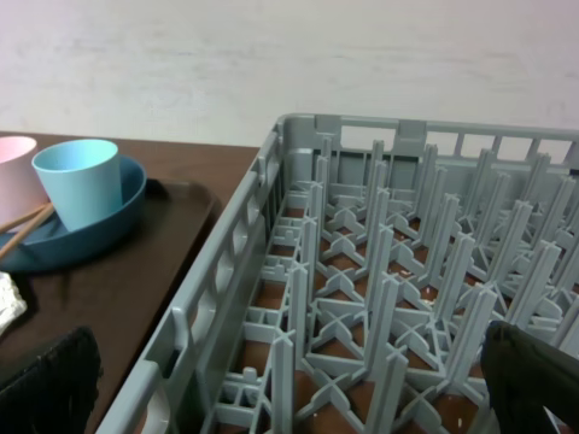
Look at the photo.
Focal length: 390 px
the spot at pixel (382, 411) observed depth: 20.0 cm.
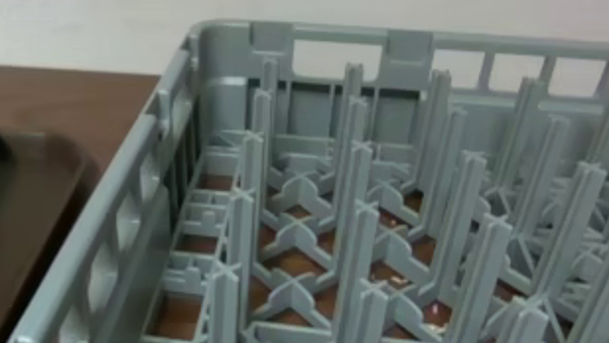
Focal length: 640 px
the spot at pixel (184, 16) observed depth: 57.8 cm.
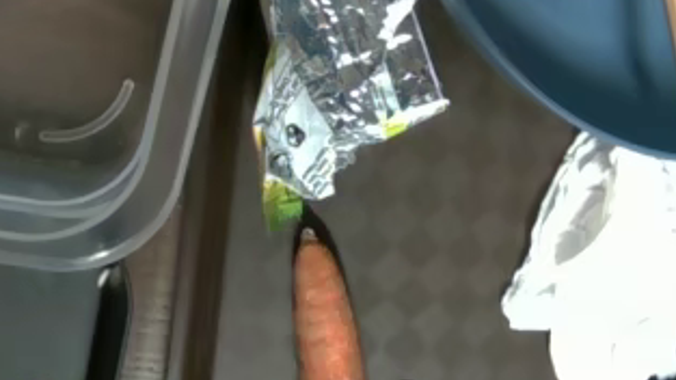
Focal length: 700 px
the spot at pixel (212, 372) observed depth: 23.0 cm.
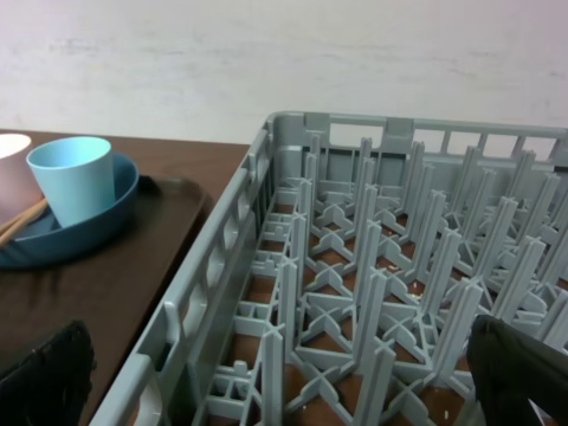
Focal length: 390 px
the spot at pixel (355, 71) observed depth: 54.1 cm.
